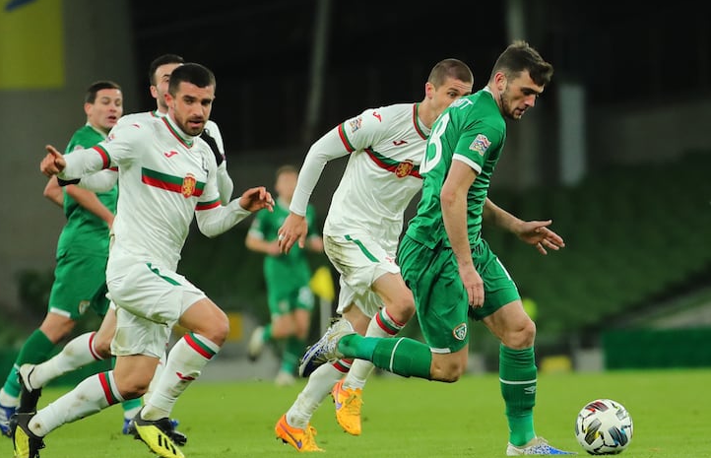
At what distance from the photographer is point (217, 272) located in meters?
50.2

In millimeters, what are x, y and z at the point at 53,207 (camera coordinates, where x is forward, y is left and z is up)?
(49848, 5637, 405)

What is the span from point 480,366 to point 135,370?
27.3 m

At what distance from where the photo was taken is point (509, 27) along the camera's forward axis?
2011 inches

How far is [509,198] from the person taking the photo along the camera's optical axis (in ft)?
170

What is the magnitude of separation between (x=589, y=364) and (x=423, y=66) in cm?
1834

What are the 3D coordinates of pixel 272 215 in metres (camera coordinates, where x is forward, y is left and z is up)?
(33.21, 1.04, 0.17)

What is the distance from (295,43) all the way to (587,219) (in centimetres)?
2008

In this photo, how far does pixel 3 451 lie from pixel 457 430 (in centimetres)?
369

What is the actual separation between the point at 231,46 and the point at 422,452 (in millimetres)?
54453

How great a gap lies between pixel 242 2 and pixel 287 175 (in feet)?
133

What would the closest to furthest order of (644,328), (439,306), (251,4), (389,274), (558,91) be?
(439,306)
(389,274)
(644,328)
(558,91)
(251,4)

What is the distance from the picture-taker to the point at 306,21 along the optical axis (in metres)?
70.6

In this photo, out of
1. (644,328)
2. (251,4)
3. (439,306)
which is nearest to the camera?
(439,306)

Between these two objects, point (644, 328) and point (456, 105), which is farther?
point (644, 328)

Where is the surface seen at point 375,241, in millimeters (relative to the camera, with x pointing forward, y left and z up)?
(17923, -135, -86)

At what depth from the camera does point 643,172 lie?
172ft

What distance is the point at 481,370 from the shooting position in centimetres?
4172

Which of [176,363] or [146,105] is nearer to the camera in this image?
[176,363]

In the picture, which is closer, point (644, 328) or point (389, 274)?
point (389, 274)

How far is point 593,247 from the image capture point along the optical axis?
48.8 meters

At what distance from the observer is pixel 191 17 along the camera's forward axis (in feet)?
236

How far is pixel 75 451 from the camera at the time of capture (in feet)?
57.4
